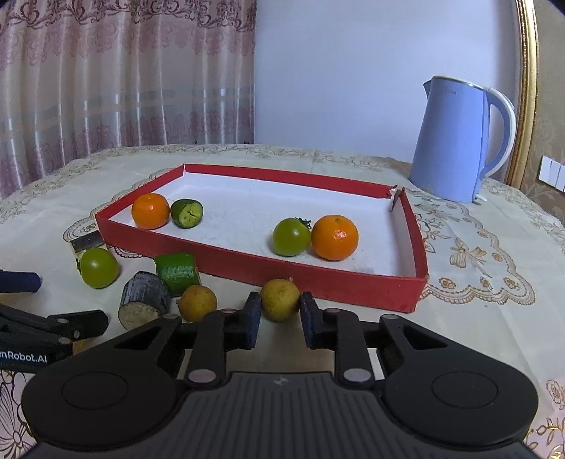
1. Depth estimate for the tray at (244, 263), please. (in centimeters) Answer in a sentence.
Relative to the camera, the tray at (244, 263) sits at a depth of 18.7 centimeters.
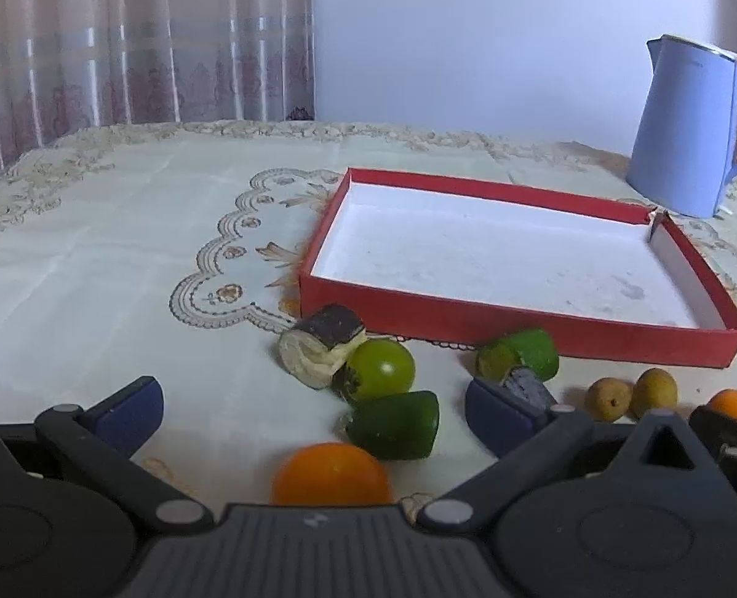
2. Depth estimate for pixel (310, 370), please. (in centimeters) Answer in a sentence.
Relative to the camera, pixel (310, 370) sits at a depth of 22.1 centimeters.
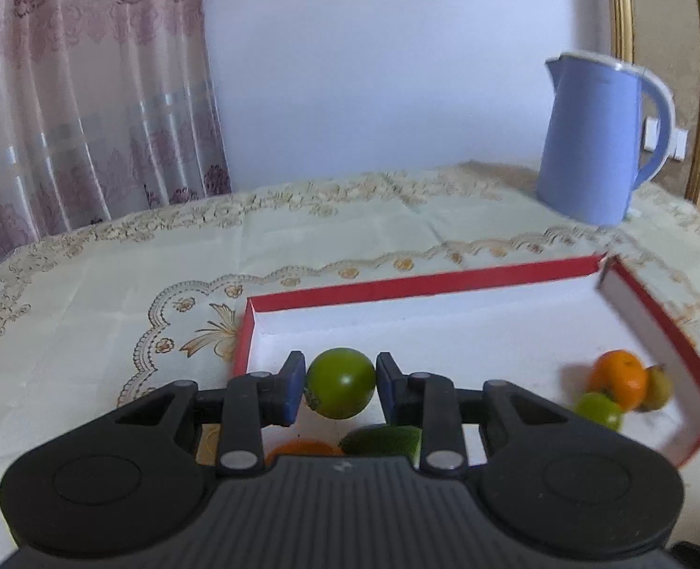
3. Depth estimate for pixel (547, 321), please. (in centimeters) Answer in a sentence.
Relative to the camera, pixel (547, 321) sits at a depth of 24.0 centimeters.
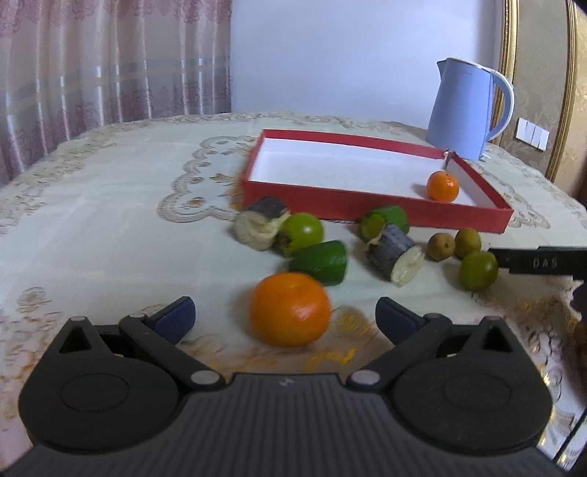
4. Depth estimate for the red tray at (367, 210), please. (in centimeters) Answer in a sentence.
Relative to the camera, the red tray at (367, 210) sits at a depth of 23.8 centimeters.
